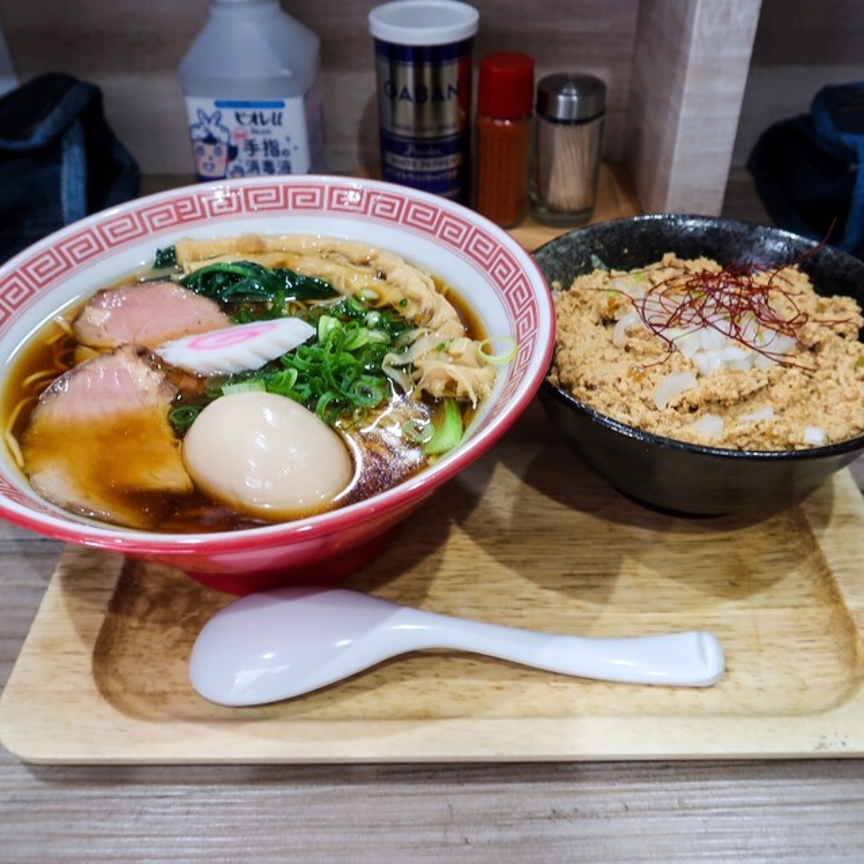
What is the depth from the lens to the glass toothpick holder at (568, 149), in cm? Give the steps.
Edge pixels: (572, 72), (563, 226)
Real size parallel to the image plane: about 8.7 cm
Apparent size = sqrt((572 - 563)^2 + (226 - 72)^2) = 154 px
Focal length: about 870 px
Depth = focal length * real size / apparent size = 870 * 8.7 / 154 = 49.1 cm
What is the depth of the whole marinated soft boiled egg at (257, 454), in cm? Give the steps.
Edge pixels: (181, 454), (350, 454)
Real size parallel to the image plane: about 5.7 cm
Apparent size = 350 - 181 = 169 px
Depth = focal length * real size / apparent size = 870 * 5.7 / 169 = 29.3 cm
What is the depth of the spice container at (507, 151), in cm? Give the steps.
Edge pixels: (509, 52), (500, 226)
Real size parallel to the image plane: about 9.9 cm
Apparent size = sqrt((509 - 500)^2 + (226 - 52)^2) = 174 px
Depth = focal length * real size / apparent size = 870 * 9.9 / 174 = 49.5 cm
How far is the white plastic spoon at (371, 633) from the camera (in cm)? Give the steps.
Edge pixels: (189, 659), (714, 636)
Real size parallel to the image plane: about 17.4 cm
Apparent size = sqrt((714 - 189)^2 + (659 - 636)^2) = 526 px
Depth = focal length * real size / apparent size = 870 * 17.4 / 526 = 28.8 cm
